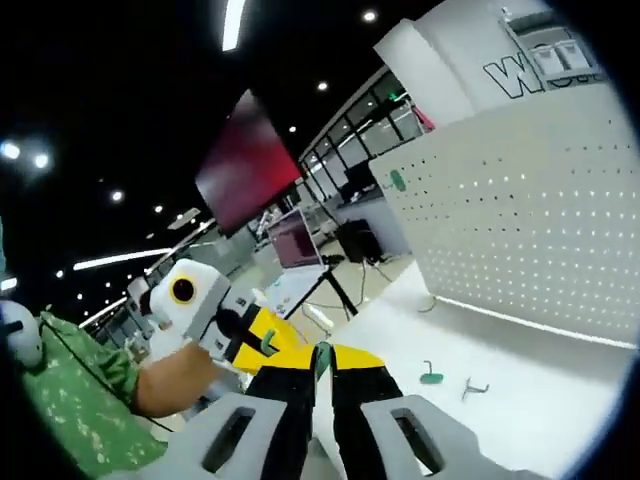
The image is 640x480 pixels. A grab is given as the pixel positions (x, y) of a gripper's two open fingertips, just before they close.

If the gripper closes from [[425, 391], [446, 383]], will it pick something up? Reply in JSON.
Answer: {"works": false, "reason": "misses"}

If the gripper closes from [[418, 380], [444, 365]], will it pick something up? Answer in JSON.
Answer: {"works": true}

